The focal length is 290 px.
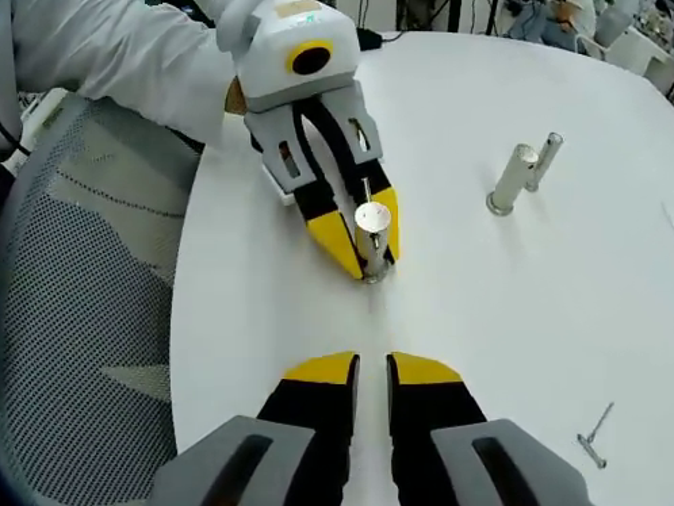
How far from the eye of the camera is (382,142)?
0.261 meters

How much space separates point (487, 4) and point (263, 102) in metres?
2.029

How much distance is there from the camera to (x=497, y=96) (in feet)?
0.941

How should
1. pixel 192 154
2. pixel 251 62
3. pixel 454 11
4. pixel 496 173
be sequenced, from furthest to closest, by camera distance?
1. pixel 454 11
2. pixel 192 154
3. pixel 496 173
4. pixel 251 62

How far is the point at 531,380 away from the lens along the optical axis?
149 mm

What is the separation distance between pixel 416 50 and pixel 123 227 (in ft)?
1.520

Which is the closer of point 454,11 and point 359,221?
point 359,221

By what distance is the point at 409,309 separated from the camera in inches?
7.36

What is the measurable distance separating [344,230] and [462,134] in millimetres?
184

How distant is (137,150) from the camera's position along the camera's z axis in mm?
232

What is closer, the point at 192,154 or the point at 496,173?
the point at 496,173

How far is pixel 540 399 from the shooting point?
0.141 m

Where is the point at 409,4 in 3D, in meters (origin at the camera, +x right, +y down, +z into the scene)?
(0.527, -1.942, 1.569)

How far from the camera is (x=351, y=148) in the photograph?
0.581 ft

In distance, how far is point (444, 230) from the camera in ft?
0.691

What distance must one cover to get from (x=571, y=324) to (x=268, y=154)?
25.1 cm

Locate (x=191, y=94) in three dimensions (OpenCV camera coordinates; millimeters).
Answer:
(-122, -126, 186)

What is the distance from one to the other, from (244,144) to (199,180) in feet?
0.207

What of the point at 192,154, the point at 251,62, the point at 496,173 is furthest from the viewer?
the point at 192,154

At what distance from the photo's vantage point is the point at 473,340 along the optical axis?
17.1 cm

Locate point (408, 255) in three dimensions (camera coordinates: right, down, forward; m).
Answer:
(0.052, 0.002, 0.205)

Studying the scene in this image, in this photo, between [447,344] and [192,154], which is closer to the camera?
[447,344]

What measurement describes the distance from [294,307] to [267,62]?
155mm
